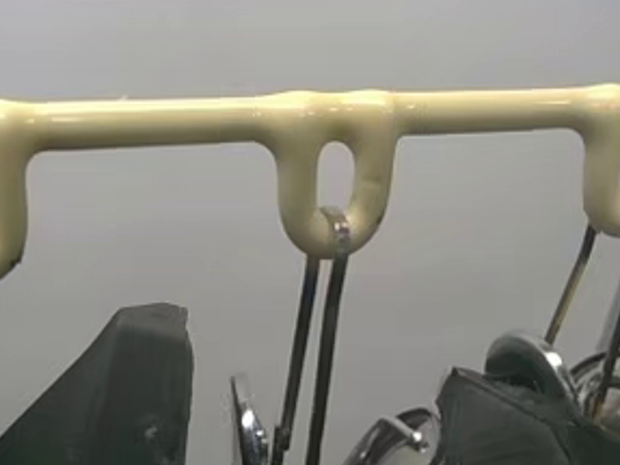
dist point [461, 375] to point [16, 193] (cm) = 6.0
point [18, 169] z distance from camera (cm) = 10.4
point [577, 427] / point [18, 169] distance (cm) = 7.0
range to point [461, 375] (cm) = 10.7
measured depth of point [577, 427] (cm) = 8.5
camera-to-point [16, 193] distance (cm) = 10.6
